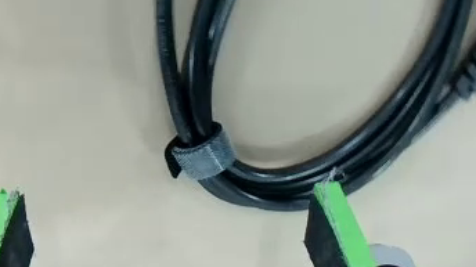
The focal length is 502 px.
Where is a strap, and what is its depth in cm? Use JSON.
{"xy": [195, 158], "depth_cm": 17.3}
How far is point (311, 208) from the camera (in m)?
0.139
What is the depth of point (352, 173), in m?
0.190
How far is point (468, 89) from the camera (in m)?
0.184
